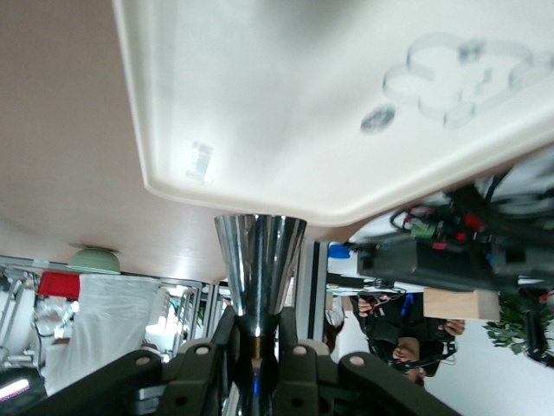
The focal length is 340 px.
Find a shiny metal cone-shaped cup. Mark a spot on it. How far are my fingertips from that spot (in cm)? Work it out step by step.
Where the fingertips would meet: pixel (258, 338), depth ≈ 16.4 cm
Shiny metal cone-shaped cup: pixel (260, 244), depth ≈ 13.3 cm
Forward = object depth − fingertip depth = 13.3 − 16.4 = -3.1 cm
Right of the fingertips ≈ 0.3 cm
Down from the fingertips ≈ -4.9 cm
Straight-line distance = √(forward² + right² + down²) = √((-3.1)² + 0.3² + (-4.9)²) = 5.8 cm
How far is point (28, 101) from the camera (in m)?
0.224
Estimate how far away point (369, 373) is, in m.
0.104
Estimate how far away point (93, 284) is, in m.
1.839
